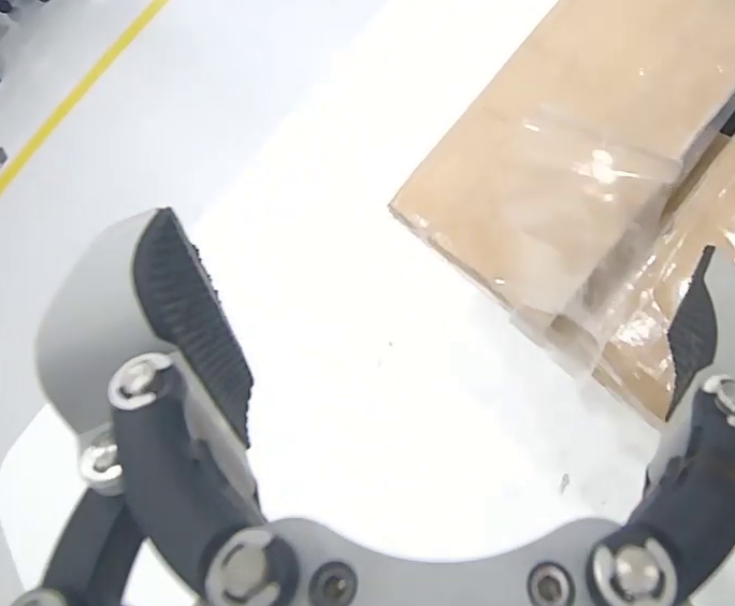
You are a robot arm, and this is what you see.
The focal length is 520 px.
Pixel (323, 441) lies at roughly 446 mm from the camera.
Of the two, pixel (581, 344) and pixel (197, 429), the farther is pixel (581, 344).
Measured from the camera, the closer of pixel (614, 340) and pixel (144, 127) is pixel (614, 340).
